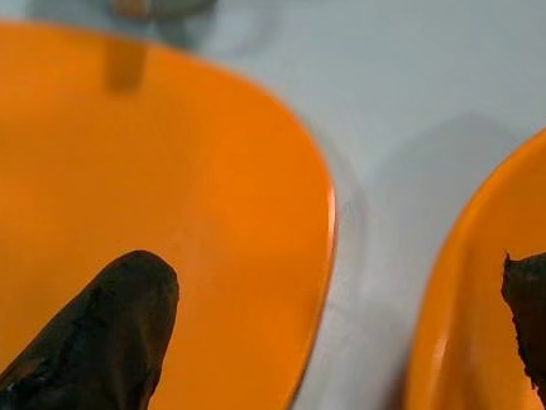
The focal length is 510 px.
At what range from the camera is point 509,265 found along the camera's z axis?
9.6 cm

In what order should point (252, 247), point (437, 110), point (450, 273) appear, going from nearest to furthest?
point (450, 273)
point (252, 247)
point (437, 110)

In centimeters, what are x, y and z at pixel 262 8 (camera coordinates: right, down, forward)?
(-0.5, -9.1, 24.7)

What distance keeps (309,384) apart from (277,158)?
3.08 inches

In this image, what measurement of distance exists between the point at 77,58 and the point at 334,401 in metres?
0.155

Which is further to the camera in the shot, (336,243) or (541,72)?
(541,72)

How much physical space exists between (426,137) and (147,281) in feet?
0.513

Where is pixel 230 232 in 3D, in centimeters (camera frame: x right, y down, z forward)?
(-1.4, 0.9, 17.1)

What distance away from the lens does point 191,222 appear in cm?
17.3

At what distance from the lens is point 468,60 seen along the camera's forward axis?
24.1 cm

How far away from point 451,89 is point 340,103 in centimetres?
5.4

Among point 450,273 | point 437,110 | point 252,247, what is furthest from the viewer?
point 437,110

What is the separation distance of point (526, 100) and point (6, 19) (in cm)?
22.6

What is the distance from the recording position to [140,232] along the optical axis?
17.1 centimetres

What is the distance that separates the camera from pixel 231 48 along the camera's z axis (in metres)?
0.231

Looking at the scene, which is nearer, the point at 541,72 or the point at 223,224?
the point at 223,224

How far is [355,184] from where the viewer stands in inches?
7.66

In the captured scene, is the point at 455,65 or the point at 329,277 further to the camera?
the point at 455,65

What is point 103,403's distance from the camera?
2.67 inches

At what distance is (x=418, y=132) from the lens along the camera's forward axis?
214 mm

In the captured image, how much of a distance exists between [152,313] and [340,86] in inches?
6.35

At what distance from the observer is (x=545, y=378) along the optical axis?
0.083m

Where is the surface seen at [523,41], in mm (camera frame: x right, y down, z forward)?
(124, -81, 253)
